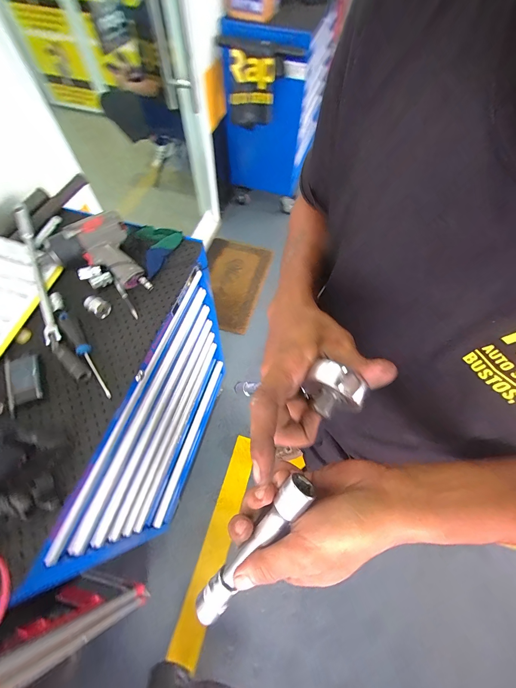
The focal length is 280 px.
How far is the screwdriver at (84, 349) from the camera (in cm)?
51.0
